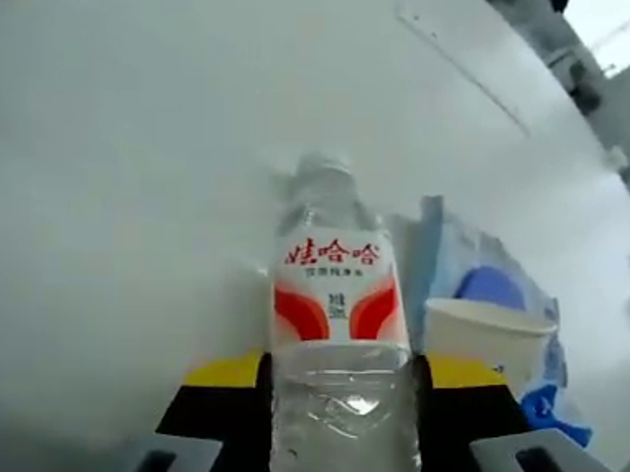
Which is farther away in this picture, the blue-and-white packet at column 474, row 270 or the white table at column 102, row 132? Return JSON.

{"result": "blue-and-white packet"}

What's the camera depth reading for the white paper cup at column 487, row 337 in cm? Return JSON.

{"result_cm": 13.9}

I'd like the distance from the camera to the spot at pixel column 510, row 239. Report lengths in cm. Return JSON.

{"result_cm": 31.5}

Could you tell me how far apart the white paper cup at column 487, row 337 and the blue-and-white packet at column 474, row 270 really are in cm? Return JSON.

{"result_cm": 11.5}

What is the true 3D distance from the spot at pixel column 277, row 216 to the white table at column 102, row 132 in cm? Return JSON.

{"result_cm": 10.5}

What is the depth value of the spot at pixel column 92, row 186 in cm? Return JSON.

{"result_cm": 14.1}

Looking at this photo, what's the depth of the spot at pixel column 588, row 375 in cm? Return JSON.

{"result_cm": 34.6}

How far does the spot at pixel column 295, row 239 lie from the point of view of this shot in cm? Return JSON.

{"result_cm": 13.5}

